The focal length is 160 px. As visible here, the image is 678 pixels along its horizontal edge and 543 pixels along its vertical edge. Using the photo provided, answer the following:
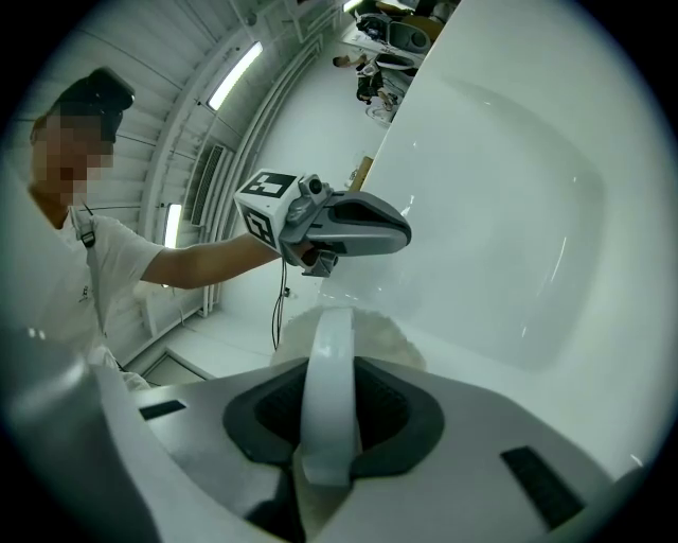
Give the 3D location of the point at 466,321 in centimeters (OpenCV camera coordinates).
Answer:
(24.1, 8.4, 25.2)

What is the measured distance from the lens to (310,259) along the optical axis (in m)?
0.220

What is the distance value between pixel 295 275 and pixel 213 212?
1775 millimetres

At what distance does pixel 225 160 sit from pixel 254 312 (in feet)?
9.204

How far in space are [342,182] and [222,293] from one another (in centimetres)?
323.8

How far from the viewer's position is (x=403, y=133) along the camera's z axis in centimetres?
26.6

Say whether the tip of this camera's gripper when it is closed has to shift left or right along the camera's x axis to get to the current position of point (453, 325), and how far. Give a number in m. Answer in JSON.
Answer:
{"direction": "right", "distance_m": 0.224}

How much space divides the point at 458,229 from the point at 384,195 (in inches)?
6.35

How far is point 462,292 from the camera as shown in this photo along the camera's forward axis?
0.260 m

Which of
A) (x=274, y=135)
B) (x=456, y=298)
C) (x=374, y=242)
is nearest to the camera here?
(x=374, y=242)

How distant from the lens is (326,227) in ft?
0.568

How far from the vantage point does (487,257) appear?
0.240 meters

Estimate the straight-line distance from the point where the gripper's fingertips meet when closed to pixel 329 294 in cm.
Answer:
25.8

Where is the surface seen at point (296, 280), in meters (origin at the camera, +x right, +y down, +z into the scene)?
(-0.806, 0.054, 2.918)

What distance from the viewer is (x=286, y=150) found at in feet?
7.507

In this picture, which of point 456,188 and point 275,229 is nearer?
point 275,229

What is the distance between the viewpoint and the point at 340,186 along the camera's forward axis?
2.455m

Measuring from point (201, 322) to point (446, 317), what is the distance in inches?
152.20

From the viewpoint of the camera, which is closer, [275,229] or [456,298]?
[275,229]

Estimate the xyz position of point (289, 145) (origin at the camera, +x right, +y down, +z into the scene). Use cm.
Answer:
(-86.6, -229.4, 226.7)

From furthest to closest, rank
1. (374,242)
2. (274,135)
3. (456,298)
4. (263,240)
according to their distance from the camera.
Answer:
(274,135), (456,298), (263,240), (374,242)

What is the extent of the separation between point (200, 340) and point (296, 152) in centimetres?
375.5

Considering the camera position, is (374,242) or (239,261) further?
(239,261)

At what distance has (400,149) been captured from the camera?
0.276 metres

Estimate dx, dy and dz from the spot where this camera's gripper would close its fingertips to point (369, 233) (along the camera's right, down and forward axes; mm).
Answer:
(37, -97, 51)

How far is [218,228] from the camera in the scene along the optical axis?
2324mm

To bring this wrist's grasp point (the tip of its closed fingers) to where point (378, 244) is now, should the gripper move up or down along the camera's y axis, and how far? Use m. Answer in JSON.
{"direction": "up", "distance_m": 0.088}
